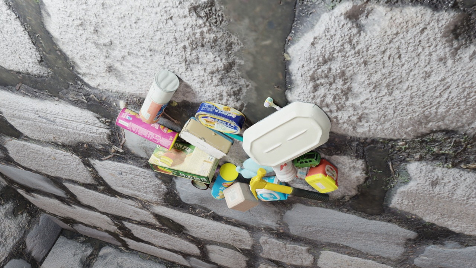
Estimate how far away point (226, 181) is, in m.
1.317
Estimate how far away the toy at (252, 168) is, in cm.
119.8
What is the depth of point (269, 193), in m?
1.257
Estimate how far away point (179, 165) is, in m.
1.226
